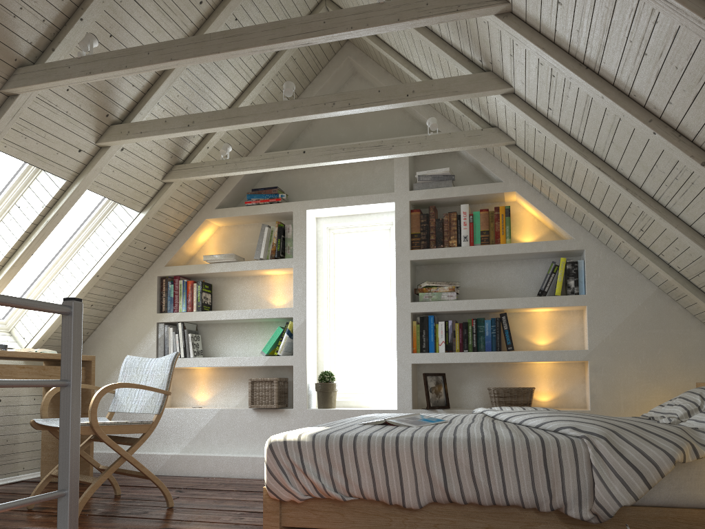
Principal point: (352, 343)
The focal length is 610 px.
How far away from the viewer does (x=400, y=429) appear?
211cm

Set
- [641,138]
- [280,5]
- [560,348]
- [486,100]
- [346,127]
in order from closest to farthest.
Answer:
[641,138] < [486,100] < [280,5] < [560,348] < [346,127]

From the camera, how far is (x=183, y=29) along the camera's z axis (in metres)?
3.03

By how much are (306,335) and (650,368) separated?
208 cm

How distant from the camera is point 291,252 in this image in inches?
161

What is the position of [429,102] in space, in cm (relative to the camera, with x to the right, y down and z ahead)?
(34, -108, 272)

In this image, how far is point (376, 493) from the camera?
75.0 inches

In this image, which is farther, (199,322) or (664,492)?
(199,322)

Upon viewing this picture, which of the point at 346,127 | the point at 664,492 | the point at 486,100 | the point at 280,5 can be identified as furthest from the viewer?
the point at 346,127

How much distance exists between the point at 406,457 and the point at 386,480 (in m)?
0.10

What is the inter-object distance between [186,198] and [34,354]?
55.1 inches

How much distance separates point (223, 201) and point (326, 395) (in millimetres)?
1549

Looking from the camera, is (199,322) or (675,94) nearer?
(675,94)

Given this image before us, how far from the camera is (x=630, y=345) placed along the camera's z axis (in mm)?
3451

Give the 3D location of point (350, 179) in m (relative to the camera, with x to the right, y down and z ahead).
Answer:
(-0.01, -1.13, 4.18)

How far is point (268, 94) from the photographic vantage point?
3.86 meters

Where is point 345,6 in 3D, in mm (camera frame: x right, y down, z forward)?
(-37, -1912, 3440)

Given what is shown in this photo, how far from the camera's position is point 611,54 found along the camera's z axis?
1.82 metres

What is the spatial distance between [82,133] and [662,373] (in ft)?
11.0

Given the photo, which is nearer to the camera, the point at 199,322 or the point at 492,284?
the point at 492,284

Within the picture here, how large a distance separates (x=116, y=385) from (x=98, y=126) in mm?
1340

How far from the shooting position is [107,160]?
3.25 metres

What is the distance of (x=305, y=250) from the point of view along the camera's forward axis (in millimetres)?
4027
